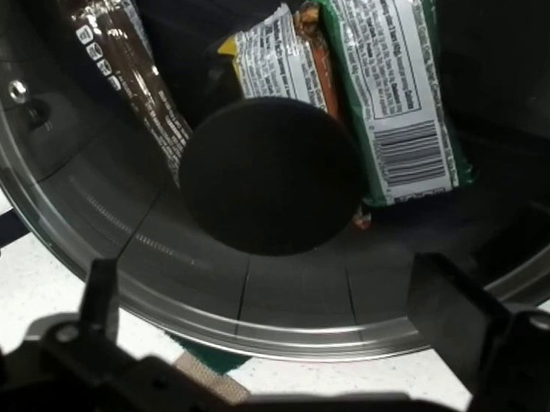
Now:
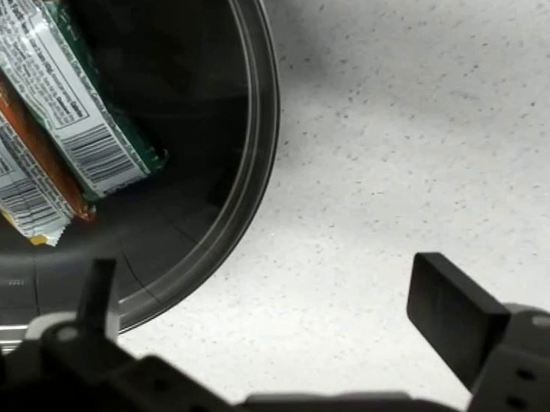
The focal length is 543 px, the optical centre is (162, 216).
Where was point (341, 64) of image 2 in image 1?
out of view
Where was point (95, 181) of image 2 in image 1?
[391, 185]
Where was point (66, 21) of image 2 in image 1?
[432, 1]
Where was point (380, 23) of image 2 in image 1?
out of view
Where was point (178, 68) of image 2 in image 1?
[524, 73]
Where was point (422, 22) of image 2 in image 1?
out of view
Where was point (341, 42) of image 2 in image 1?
out of view
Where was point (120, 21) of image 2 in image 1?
[474, 13]
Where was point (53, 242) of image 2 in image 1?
hidden
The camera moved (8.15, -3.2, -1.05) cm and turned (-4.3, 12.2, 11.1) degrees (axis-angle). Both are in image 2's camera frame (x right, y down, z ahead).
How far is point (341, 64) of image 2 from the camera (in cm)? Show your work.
In image 1: out of view, so can't triangulate
Estimated depth ≈ 27.9 cm
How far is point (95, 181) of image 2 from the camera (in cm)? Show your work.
In image 1: (391, 185)
Lens distortion: small
Corrected for the turn = (391, 185) rotated by (4.3, -12.2, -11.1) degrees = (253, 117)
Shift in x = 253 − 95 = 158 px
Pixels from centre = 253 − 162 = 91 px
Depth = (focal length × move right − pixels from centre × move ahead) ÷ shift = (543 × 8.15 − 91 × (-1.05)) ÷ 158 = (4425.45 − (-95.55)) ÷ 158 = 4521 ÷ 158 = 28.6 cm
